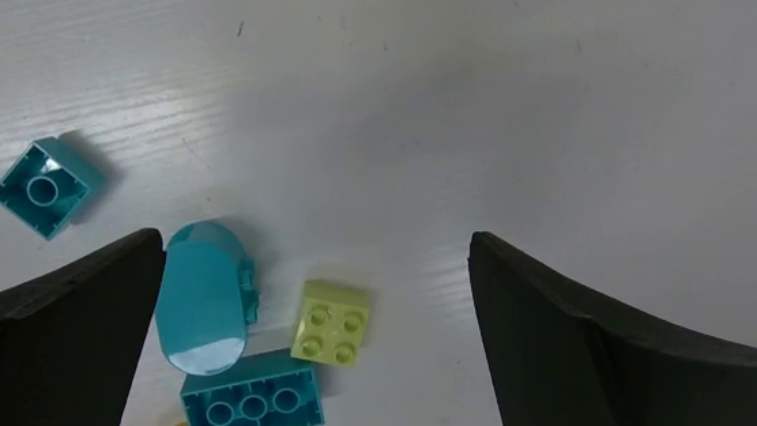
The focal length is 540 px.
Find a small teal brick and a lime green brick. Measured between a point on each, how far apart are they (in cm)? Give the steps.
Small teal brick: at (45, 188), depth ≈ 23.2 cm
Lime green brick: at (332, 321), depth ≈ 25.0 cm
Offset across the image ≈ 14.0 cm
Depth offset = 25.0 - 23.2 = 1.8 cm
Distance = √(offset across the image² + depth offset²) = √(14.0² + 1.8²) = 14.1 cm
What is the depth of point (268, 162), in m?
0.25
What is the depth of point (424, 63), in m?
0.25
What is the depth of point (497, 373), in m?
0.12
